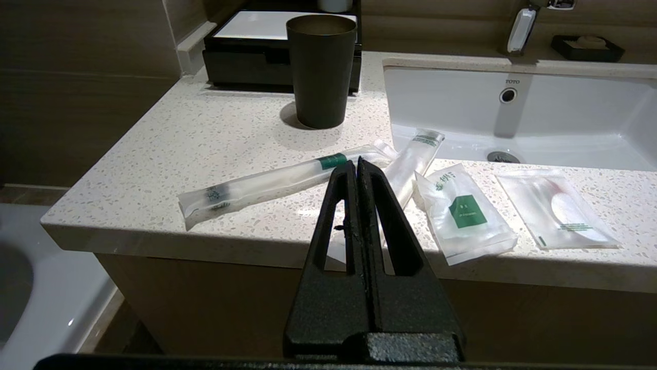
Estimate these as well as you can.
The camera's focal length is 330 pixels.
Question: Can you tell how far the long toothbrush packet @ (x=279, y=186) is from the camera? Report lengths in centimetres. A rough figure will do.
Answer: 32 cm

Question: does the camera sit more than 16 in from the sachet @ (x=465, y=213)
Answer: no

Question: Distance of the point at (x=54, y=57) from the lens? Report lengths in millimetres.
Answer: 511 mm

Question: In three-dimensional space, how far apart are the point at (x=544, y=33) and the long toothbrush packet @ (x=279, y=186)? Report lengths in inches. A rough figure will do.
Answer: 25 in

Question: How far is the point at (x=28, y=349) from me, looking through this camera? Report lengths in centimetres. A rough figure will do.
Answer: 43 cm

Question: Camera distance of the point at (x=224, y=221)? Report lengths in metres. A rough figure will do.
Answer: 0.29 m

